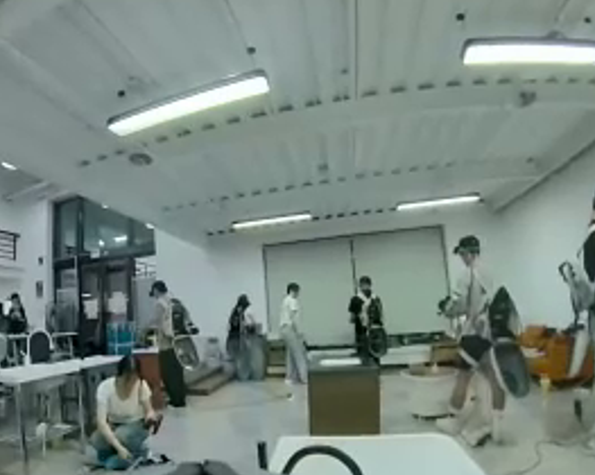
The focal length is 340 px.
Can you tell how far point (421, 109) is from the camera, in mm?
About 2906 millimeters
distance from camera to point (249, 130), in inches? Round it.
About 122 inches
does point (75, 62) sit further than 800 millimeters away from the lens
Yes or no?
Yes
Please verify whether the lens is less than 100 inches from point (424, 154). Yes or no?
No
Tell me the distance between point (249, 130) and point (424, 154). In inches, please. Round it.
About 91 inches
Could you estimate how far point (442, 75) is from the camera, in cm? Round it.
About 278 centimeters
